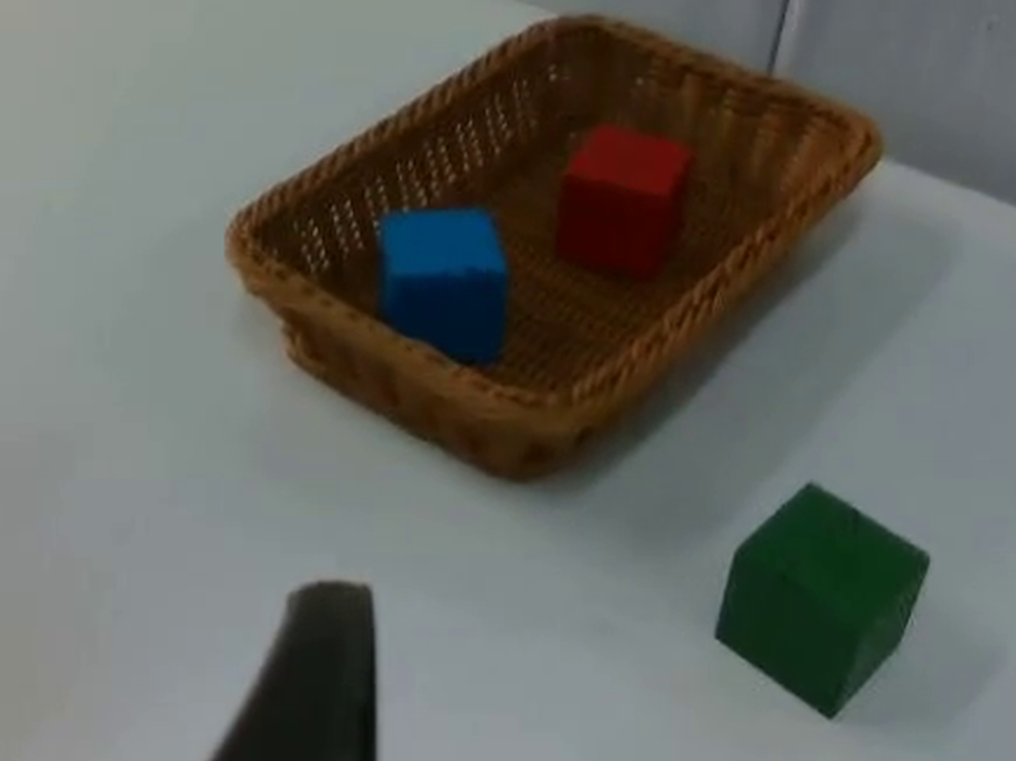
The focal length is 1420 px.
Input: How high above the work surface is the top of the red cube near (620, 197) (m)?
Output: 0.063 meters.
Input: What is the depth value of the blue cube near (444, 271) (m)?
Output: 0.602 meters.
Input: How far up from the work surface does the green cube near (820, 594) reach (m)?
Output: 0.049 meters.
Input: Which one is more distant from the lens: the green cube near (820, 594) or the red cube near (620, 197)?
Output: The red cube.
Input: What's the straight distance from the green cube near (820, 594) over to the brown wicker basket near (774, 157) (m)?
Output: 0.298 meters.
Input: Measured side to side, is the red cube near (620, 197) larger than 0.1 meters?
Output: No.
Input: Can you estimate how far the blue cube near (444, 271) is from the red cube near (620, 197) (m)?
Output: 0.108 meters.
